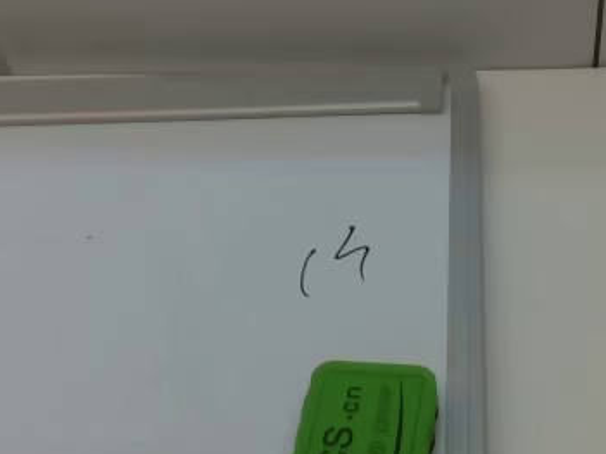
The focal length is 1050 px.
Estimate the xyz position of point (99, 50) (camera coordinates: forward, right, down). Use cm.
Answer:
(73.0, -13.6, -11.8)

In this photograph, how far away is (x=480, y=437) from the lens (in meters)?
0.453

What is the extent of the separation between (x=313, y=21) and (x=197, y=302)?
236mm

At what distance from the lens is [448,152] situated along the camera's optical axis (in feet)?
2.004

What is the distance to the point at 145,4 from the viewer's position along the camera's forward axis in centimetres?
70.1

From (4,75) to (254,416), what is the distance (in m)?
0.383

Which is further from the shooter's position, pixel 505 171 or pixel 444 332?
pixel 505 171

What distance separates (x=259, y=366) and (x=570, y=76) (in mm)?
296

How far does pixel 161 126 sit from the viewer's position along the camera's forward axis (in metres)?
0.663

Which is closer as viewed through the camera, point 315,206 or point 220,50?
point 315,206

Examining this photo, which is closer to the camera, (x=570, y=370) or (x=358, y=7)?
(x=570, y=370)

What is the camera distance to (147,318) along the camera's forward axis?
53.6 centimetres

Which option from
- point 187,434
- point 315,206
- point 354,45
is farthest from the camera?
point 354,45

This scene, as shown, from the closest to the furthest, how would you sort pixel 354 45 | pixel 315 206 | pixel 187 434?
pixel 187 434, pixel 315 206, pixel 354 45

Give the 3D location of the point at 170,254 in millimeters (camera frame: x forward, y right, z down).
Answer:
(571, -71, 15)

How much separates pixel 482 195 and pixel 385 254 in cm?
7.1

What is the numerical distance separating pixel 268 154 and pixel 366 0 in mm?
125

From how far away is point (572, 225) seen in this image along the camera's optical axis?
55.6 centimetres

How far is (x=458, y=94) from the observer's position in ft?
2.163

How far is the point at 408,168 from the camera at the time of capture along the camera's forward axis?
607mm

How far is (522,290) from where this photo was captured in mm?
523

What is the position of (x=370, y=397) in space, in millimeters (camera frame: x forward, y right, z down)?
(447, 29, 73)

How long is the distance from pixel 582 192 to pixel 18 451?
0.321 meters
